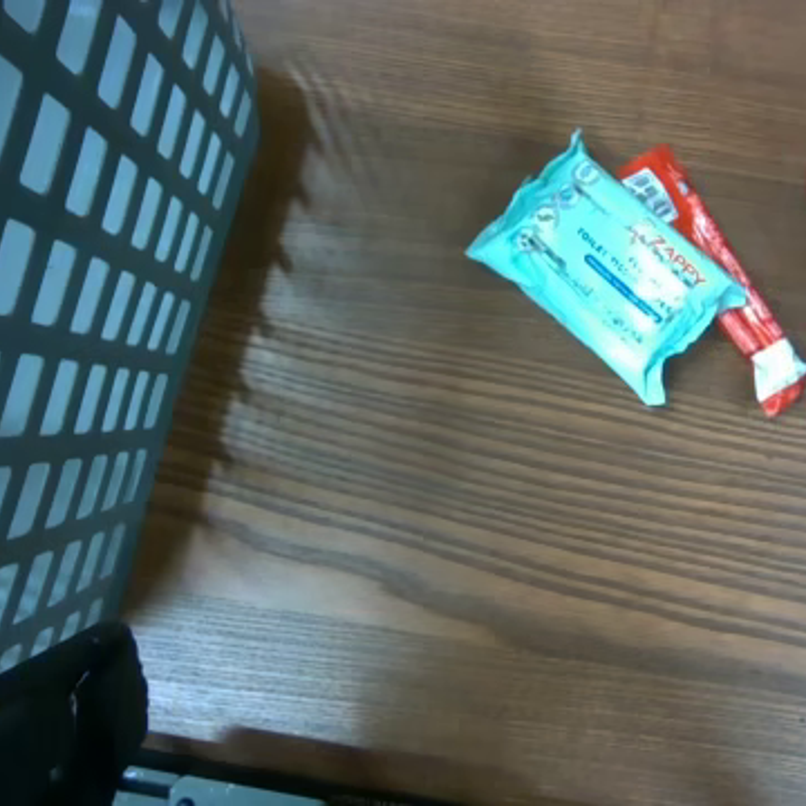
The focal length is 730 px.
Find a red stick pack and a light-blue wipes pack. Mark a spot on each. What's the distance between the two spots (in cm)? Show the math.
Red stick pack: at (657, 177), depth ~ 38.2 cm
Light-blue wipes pack: at (576, 245), depth ~ 35.9 cm
Difference across the image ~ 6.1 cm
Depth difference = 38.2 - 35.9 = 2.3 cm
Distance = sqrt(difference across the image**2 + depth difference**2) = sqrt(6.1**2 + 2.3**2) = 6.5 cm
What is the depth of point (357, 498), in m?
0.39
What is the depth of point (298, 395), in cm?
38.9
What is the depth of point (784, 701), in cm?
37.6
